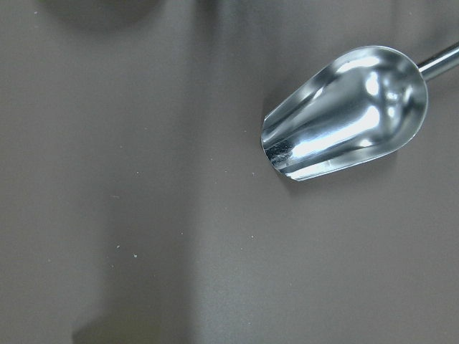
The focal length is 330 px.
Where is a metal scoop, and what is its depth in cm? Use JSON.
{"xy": [361, 109], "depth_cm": 30.3}
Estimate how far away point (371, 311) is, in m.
0.331
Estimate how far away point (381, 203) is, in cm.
32.9
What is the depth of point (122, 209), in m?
0.329
